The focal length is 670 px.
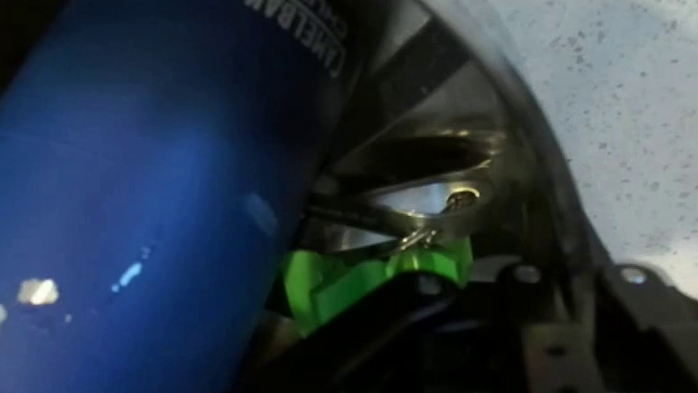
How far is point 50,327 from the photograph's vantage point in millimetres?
111

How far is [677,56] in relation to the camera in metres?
0.231

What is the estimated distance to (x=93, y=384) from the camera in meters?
0.111

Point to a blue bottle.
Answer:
(139,163)

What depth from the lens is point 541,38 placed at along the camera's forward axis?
23.6 cm

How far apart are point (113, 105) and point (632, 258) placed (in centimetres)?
22.7

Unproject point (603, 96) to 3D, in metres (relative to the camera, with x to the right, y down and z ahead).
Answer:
(0.096, -0.038, 0.242)

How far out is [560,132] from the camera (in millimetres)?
252

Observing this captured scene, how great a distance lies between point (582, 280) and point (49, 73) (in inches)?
4.19

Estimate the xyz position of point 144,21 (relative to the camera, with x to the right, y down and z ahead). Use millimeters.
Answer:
(-38, -33, 129)

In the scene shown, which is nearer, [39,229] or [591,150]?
[39,229]

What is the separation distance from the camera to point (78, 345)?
0.111 metres

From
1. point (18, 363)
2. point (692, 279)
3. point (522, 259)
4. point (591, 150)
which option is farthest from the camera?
point (692, 279)

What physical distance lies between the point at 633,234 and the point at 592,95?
66mm

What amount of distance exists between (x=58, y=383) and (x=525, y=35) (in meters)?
0.188

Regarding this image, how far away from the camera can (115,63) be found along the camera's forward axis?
0.411ft

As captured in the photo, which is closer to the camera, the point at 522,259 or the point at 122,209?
the point at 122,209

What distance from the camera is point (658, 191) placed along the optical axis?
25.8 centimetres
